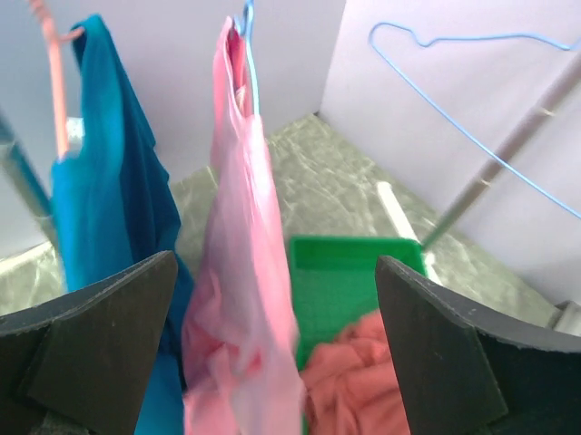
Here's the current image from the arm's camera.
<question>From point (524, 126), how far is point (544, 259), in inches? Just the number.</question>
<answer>15.8</answer>
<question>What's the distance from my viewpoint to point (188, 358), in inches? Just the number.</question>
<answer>20.1</answer>
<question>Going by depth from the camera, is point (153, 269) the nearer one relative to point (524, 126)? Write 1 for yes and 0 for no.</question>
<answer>1</answer>
